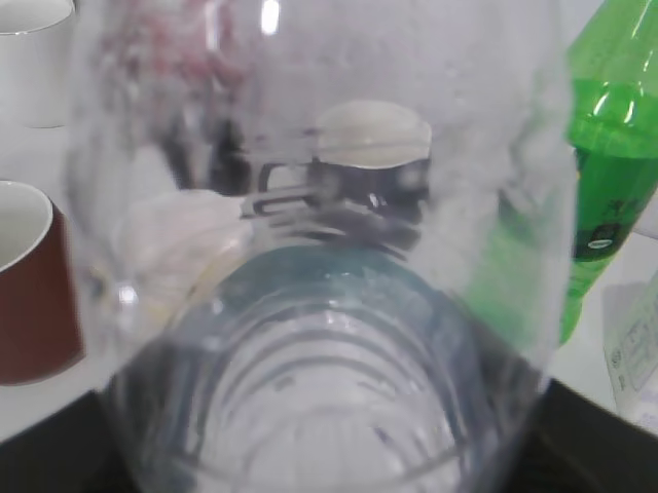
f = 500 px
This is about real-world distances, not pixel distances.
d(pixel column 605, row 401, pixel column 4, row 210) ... 33.0 cm.
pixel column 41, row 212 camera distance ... 26.6 cm.
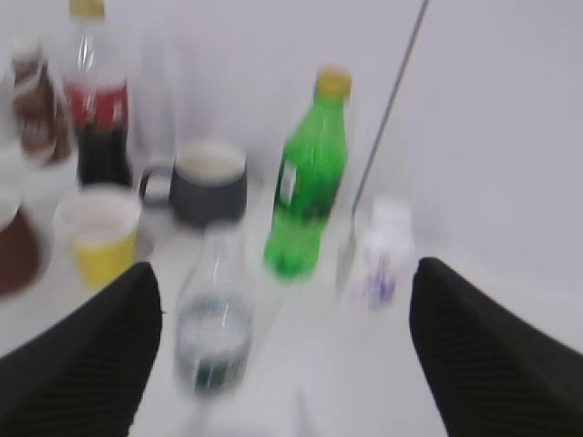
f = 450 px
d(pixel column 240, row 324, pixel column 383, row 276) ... 16.2 cm.
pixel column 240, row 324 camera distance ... 33.0 cm.
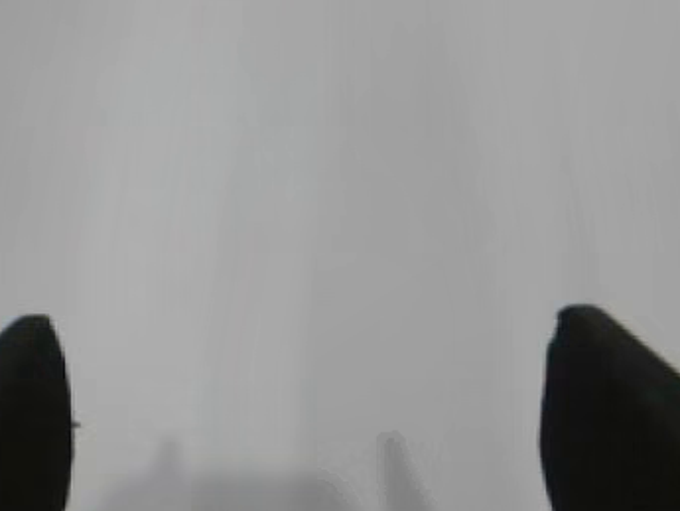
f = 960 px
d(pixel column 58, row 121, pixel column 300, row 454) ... 15.6 cm.
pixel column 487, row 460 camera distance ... 28.9 cm.
